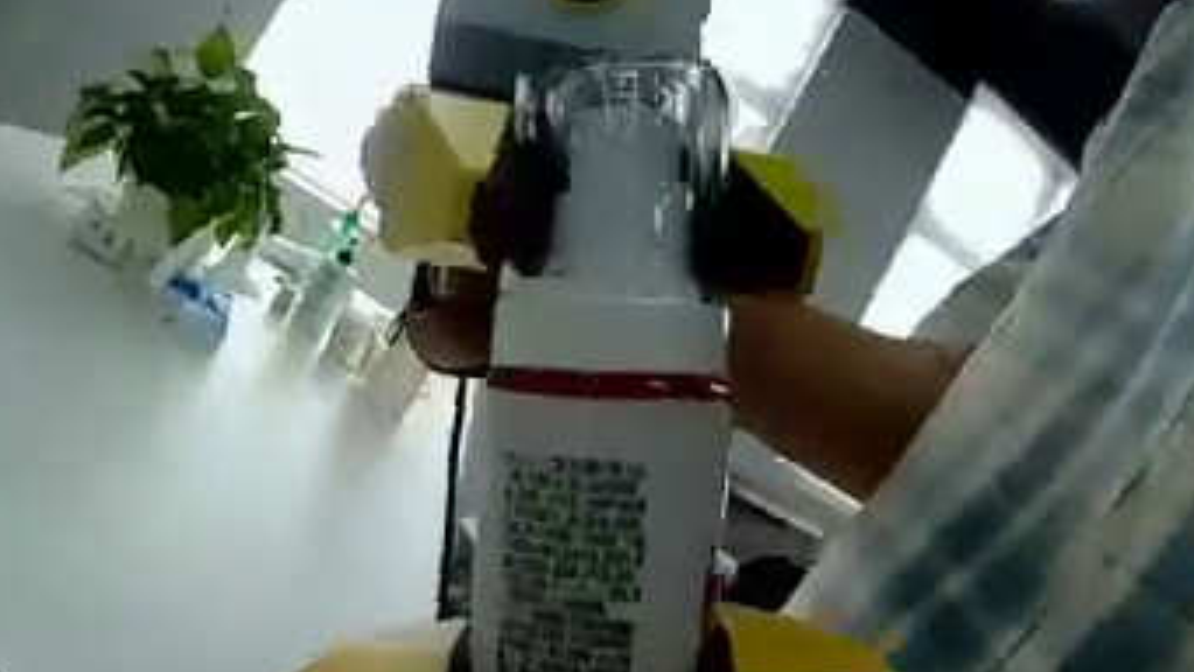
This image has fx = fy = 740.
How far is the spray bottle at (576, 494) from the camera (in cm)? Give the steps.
True size ≈ 3.1 cm
Edge pixels: (482, 488), (723, 505)
Size in pixels = √((723 - 482)² + (505 - 488)²) = 242 px
Depth = focal length × true size / size in pixels = 740 × 3.1 / 242 = 9.5 cm
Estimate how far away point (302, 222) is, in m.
2.389
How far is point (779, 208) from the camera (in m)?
0.108
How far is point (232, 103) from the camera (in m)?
1.007
